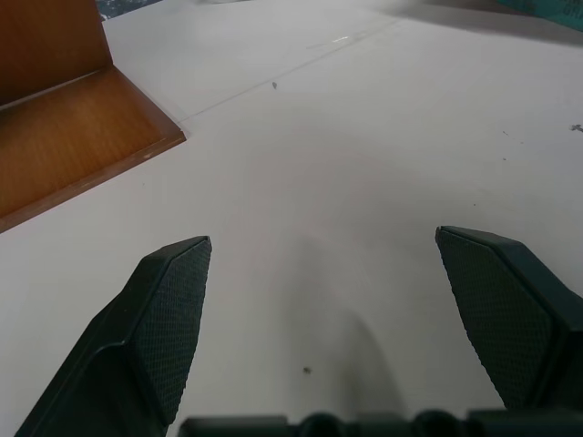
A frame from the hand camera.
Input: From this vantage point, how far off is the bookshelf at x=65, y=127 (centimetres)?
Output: Approximately 26.9 centimetres.
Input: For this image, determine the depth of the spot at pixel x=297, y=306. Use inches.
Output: Approximately 5.5 inches.
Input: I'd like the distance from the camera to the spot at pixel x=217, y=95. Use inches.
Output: Approximately 10.4 inches.
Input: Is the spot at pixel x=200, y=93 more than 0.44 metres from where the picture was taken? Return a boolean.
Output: False
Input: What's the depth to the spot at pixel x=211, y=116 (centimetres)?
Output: Approximately 24.5 centimetres.
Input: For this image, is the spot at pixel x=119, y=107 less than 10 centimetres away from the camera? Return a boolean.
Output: False
